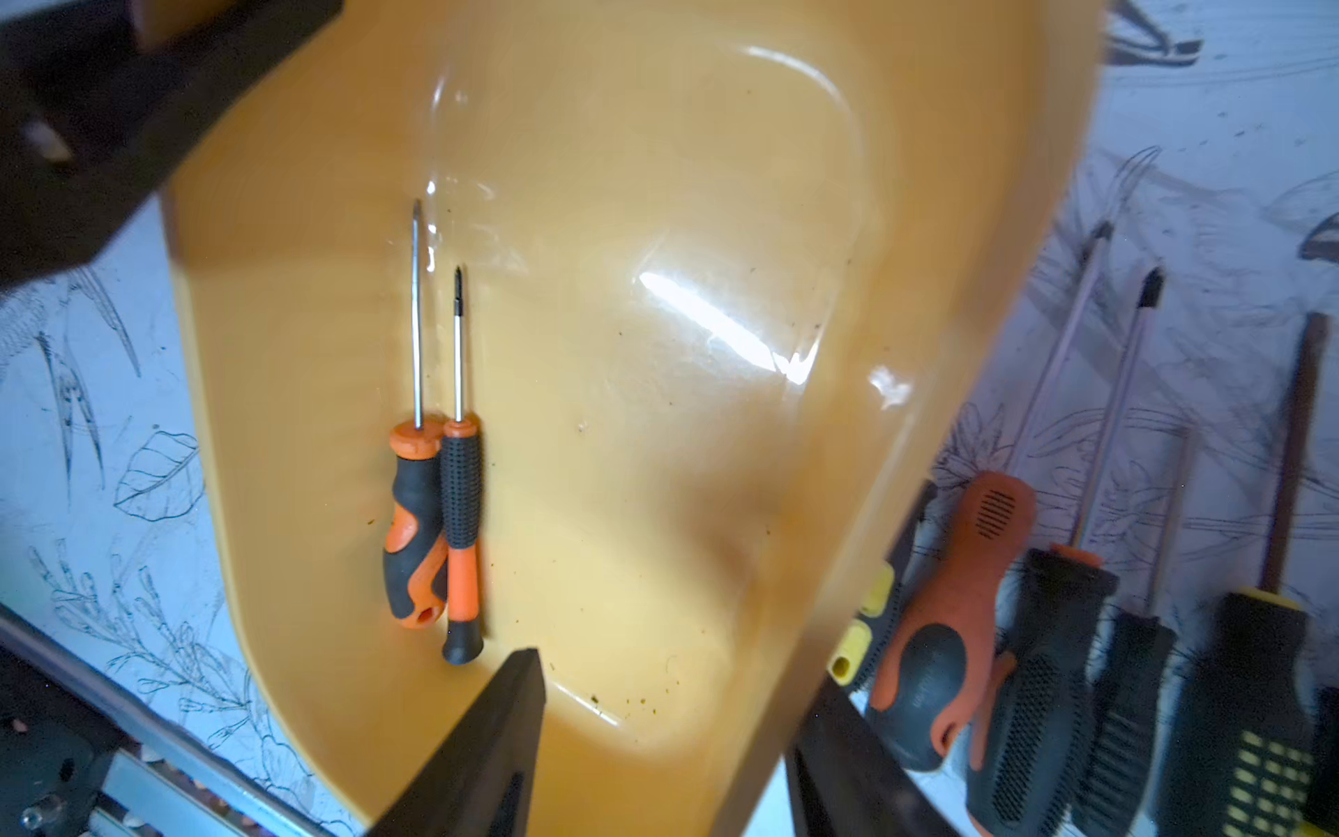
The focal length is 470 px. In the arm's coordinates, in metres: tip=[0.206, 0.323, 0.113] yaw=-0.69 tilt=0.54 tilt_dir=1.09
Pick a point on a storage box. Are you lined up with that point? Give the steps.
Storage box: at (653, 217)
Going straight down, the gripper lands at: (692, 557)
Error right in the image ~ -0.006 m
Error up in the image ~ 0.103 m
Image right, in the arm's axes = (cos(yaw), sin(yaw)) = (cos(-0.69), sin(-0.69)) = (0.771, -0.637)
Image up, in the arm's axes = (-sin(yaw), cos(yaw)) = (0.637, 0.771)
Move = error right * image right + error up * image up = -0.006 * (0.771, -0.637) + 0.103 * (0.637, 0.771) = (0.061, 0.083) m
Goal = tip + move = (0.206, 0.323) + (0.061, 0.083) = (0.267, 0.406) m
Length of the move = sqrt(0.061**2 + 0.083**2) = 0.103 m
Lined up (within 0.02 m)? 0.103 >= 0.02, so no
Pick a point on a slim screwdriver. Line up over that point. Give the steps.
Slim screwdriver: at (460, 508)
Going straight down, the gripper lands at: (692, 557)
Error right in the image ~ -0.082 m
Error up in the image ~ 0.022 m
Image right, in the arm's axes = (cos(yaw), sin(yaw)) = (cos(-0.69), sin(-0.69)) = (0.771, -0.637)
Image up, in the arm's axes = (-sin(yaw), cos(yaw)) = (0.637, 0.771)
Move = error right * image right + error up * image up = -0.082 * (0.771, -0.637) + 0.022 * (0.637, 0.771) = (-0.049, 0.069) m
Goal = tip + move = (0.206, 0.323) + (-0.049, 0.069) = (0.157, 0.392) m
Length of the move = sqrt((-0.049)**2 + 0.069**2) = 0.085 m
Lined up already (within 0.02 m)? 0.085 >= 0.02, so no
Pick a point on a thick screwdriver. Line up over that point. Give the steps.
Thick screwdriver: at (415, 523)
Going straight down, the gripper lands at: (692, 557)
Error right in the image ~ -0.097 m
Error up in the image ~ 0.017 m
Image right, in the arm's axes = (cos(yaw), sin(yaw)) = (cos(-0.69), sin(-0.69)) = (0.771, -0.637)
Image up, in the arm's axes = (-sin(yaw), cos(yaw)) = (0.637, 0.771)
Move = error right * image right + error up * image up = -0.097 * (0.771, -0.637) + 0.017 * (0.637, 0.771) = (-0.064, 0.075) m
Goal = tip + move = (0.206, 0.323) + (-0.064, 0.075) = (0.142, 0.398) m
Length of the move = sqrt((-0.064)**2 + 0.075**2) = 0.099 m
Lined up already (within 0.02 m)? 0.099 >= 0.02, so no
